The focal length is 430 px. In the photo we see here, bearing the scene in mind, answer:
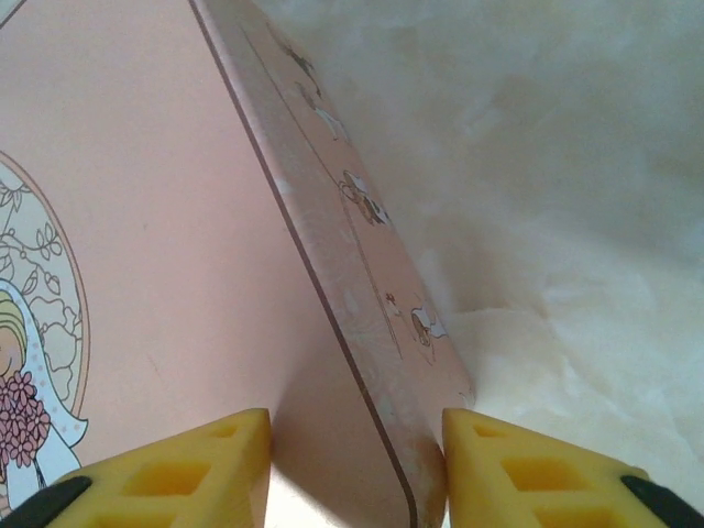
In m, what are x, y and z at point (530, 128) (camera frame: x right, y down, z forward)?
(0.064, -0.050, 0.154)

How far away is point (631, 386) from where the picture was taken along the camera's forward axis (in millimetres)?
143

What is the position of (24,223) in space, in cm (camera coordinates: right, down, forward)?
(-9.4, -1.3, 12.3)

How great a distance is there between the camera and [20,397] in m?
0.125

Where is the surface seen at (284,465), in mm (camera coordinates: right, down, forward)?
(-14, 42, 91)

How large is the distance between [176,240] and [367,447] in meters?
0.064

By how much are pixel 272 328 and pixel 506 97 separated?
0.405 feet

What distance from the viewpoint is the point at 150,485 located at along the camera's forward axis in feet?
0.227

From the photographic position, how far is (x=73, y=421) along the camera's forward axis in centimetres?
11.8

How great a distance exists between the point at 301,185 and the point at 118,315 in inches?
2.31

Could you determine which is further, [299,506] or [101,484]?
[299,506]

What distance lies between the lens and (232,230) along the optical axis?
96 mm

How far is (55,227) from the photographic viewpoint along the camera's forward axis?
4.65 inches

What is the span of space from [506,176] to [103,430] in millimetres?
150

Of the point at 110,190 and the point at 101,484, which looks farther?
the point at 110,190

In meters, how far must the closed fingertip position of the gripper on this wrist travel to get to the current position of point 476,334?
0.083

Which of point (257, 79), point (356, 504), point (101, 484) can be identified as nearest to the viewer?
point (101, 484)

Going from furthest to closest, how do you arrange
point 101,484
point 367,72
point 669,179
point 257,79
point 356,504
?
point 367,72, point 669,179, point 257,79, point 356,504, point 101,484

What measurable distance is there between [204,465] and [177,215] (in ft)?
0.190

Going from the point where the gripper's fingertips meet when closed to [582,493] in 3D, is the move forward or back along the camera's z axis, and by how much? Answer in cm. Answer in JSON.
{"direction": "back", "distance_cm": 3.3}

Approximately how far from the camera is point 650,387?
5.54 inches

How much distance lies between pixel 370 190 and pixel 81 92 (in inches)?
3.74

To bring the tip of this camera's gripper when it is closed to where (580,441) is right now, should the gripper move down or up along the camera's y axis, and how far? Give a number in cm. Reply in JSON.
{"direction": "down", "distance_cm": 2.5}

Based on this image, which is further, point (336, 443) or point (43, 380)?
point (43, 380)

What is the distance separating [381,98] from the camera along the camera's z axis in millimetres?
175

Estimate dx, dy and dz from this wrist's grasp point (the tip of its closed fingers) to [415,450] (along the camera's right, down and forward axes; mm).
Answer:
(12, 1, -8)

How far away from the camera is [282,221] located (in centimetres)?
9.1
